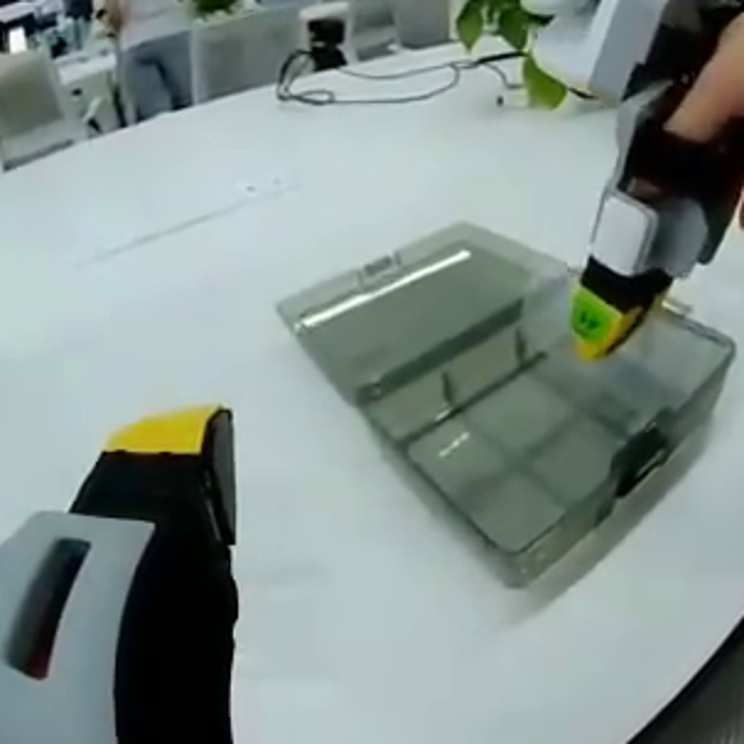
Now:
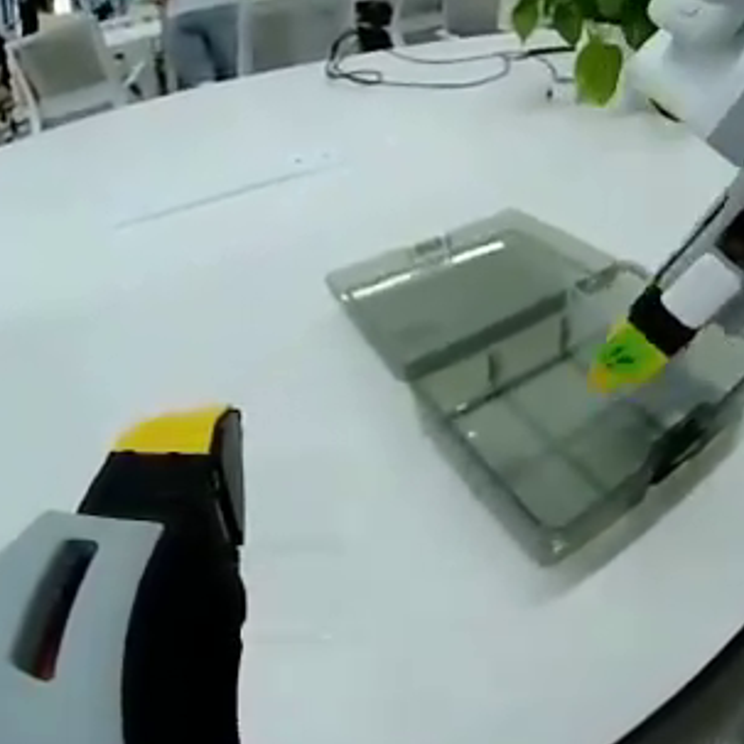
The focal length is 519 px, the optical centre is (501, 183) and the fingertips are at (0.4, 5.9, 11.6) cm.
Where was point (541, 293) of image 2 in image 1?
[493, 307]
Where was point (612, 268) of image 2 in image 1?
[565, 274]
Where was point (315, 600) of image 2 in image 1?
[291, 637]
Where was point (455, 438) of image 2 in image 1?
[410, 464]
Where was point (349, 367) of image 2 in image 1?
[304, 395]
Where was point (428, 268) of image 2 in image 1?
[380, 289]
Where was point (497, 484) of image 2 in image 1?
[454, 510]
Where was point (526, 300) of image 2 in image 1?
[478, 315]
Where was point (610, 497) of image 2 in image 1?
[575, 513]
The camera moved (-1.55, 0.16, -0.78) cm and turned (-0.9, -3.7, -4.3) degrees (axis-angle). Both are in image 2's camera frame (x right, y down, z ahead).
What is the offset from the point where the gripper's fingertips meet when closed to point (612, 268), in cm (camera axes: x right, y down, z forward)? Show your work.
Match in image 1: (565, 274)
Lens distortion: too large to triangulate
Depth by eye ~ 31.4 cm
Right of the camera ~ 6.9 cm
Down from the camera ~ 5.3 cm
Offset = (right, down, depth) - fingertips = (6.9, 5.3, 31.4) - (0.4, 5.9, 11.6) = (6.5, -0.6, 19.8) cm
Between the fingers? no
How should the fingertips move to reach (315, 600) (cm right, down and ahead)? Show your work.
Match in image 1: (291, 637)
Lens distortion: too large to triangulate
Depth by eye ~ 15.7 cm
Right of the camera ~ -8.0 cm
Down from the camera ~ 17.9 cm
Offset = (right, down, depth) - fingertips = (-8.0, 17.9, 15.7) - (0.4, 5.9, 11.6) = (-8.4, 12.0, 4.1) cm
Between the fingers? no
